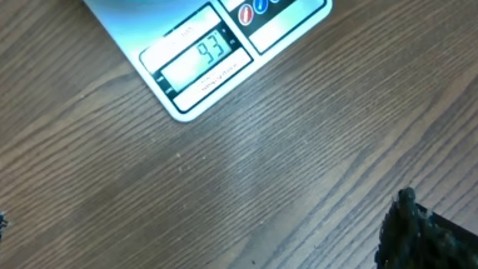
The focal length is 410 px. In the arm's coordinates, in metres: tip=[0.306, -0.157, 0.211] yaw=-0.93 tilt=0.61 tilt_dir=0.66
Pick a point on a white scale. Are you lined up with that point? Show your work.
White scale: at (197, 36)
Going straight down, the gripper lands at: (197, 163)
Gap right in the image ≈ -0.001 m
Gap up in the image ≈ 0.093 m
Image right, in the arm's axes = (cos(yaw), sin(yaw)) = (cos(-0.93), sin(-0.93)) = (0.598, -0.802)
Image up, in the arm's axes = (-sin(yaw), cos(yaw)) = (0.802, 0.598)
Move = gap right · image right + gap up · image up = -0.001 · (0.598, -0.802) + 0.093 · (0.802, 0.598) = (0.074, 0.056) m
Target = tip + move = (0.306, -0.157) + (0.074, 0.056) = (0.380, -0.101) m
Length of the move = √(0.074² + 0.056²) = 0.093 m
Lined up (within 0.02 m)? 0.093 ≥ 0.02, so no
